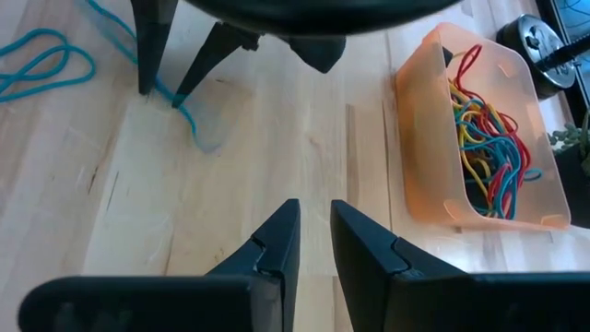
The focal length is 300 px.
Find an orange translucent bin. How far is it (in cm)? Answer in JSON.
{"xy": [496, 77], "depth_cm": 33.0}
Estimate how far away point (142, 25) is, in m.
0.192
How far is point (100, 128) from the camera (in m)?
0.197
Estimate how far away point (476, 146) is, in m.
0.266
